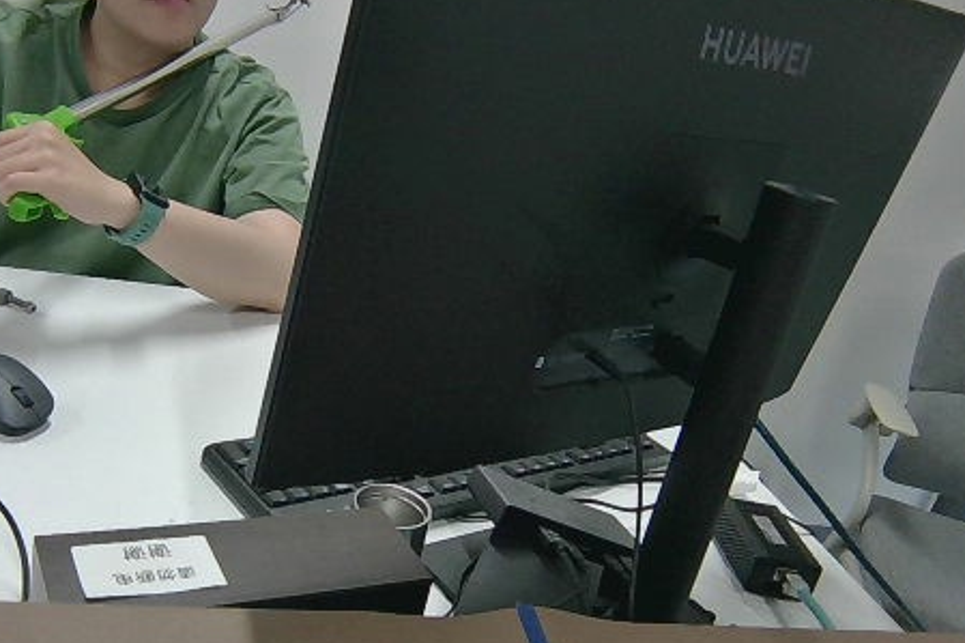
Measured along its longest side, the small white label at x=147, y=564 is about 3.1 inches.
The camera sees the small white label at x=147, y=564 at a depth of 22.6 inches.
